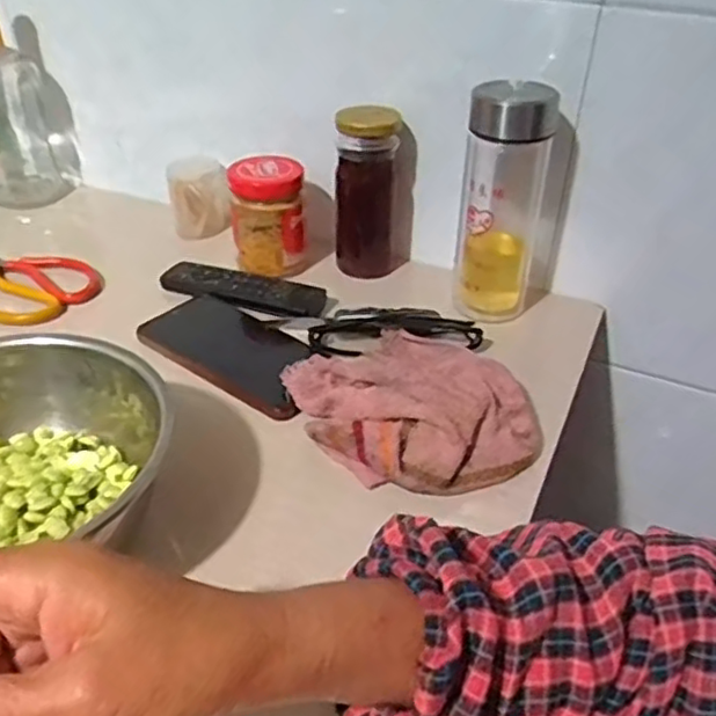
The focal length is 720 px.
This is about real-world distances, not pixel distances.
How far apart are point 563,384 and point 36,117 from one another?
0.63 metres

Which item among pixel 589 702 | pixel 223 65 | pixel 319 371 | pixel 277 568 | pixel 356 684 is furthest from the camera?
pixel 223 65

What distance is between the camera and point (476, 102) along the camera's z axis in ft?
1.76

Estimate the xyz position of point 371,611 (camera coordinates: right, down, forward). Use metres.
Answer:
(0.005, 0.101, 0.287)

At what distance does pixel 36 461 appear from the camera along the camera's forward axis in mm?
438

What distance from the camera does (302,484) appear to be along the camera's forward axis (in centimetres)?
46.9

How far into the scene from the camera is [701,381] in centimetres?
66.9

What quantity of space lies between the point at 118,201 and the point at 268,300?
1.134ft

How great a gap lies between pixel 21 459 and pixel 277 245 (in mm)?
300

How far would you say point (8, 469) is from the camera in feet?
1.42

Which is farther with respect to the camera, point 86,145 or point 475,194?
point 86,145

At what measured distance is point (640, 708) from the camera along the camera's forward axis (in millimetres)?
324

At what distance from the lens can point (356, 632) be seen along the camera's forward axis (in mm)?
280

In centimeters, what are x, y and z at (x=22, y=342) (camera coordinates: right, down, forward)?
(-20.8, -1.0, 44.7)

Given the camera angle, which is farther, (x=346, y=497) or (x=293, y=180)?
(x=293, y=180)

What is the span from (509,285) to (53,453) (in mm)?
390

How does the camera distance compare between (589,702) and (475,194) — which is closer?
(589,702)

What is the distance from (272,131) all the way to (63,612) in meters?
0.59

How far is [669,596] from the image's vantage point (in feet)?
1.10

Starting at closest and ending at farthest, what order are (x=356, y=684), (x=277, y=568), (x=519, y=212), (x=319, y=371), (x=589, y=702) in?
(x=356, y=684), (x=589, y=702), (x=277, y=568), (x=319, y=371), (x=519, y=212)

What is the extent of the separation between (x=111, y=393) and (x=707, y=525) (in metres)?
0.63

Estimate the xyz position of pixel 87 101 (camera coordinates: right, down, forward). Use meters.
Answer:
(-0.294, -0.279, 0.783)

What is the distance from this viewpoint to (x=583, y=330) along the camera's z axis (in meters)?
0.62
